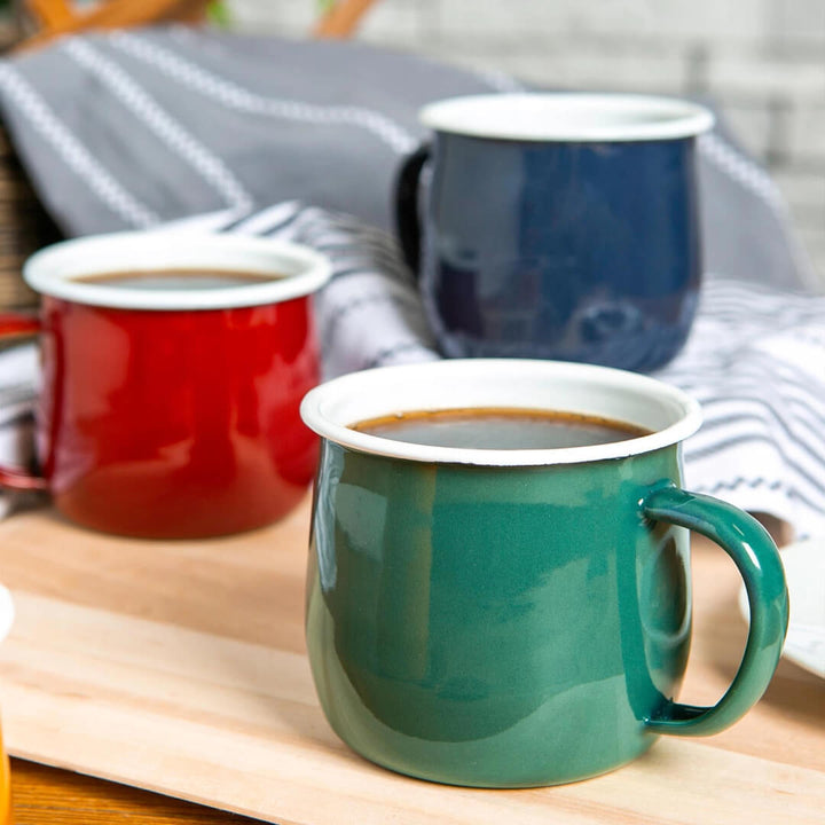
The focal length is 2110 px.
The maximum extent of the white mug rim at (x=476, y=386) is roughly 3.7 in.
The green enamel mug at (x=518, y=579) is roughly 3.7 in across.
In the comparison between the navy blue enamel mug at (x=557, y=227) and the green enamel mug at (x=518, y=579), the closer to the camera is the green enamel mug.
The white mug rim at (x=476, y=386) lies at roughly 20.5 in from the camera.
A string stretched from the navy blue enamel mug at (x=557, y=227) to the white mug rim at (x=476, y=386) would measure 4.5 in.
